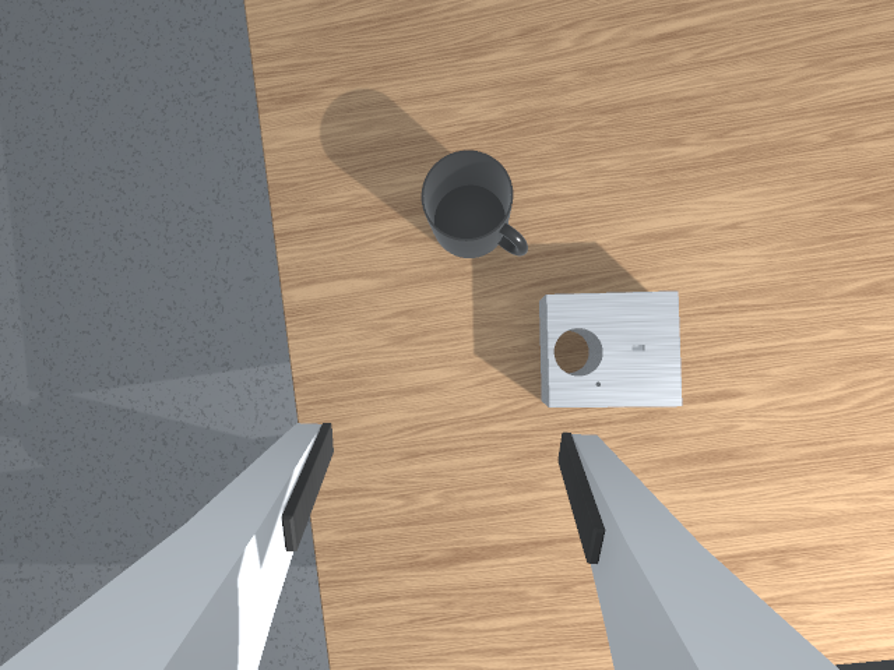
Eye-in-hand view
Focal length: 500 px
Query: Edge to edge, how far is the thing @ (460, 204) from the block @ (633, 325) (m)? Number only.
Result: 0.041
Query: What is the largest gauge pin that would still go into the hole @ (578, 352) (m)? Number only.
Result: 0.041
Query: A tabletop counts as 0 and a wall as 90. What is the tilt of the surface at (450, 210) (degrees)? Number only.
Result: 0
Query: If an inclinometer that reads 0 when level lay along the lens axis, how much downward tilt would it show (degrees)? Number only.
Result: 85
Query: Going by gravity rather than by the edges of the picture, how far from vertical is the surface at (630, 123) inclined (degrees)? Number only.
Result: 90
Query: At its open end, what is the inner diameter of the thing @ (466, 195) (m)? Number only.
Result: 0.072
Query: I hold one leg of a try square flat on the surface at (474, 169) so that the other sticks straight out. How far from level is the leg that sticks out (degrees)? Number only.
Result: 0
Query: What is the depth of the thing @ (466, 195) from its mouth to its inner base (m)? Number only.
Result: 0.078
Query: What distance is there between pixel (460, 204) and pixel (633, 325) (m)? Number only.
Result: 0.200
